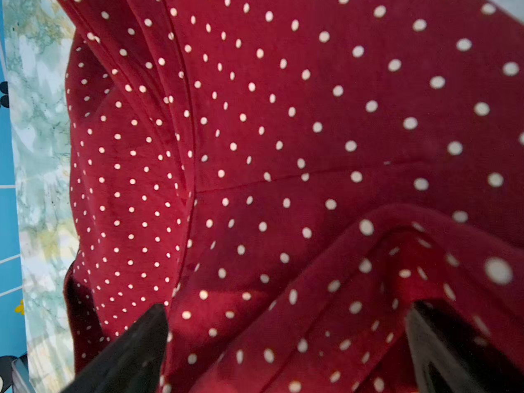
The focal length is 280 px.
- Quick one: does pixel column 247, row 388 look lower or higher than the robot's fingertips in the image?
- lower
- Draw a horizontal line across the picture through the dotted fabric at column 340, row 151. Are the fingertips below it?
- yes
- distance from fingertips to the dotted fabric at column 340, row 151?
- 2.4 inches
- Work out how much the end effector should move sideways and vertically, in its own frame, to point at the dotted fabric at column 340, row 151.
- 1.0 inches right / 1.6 inches up
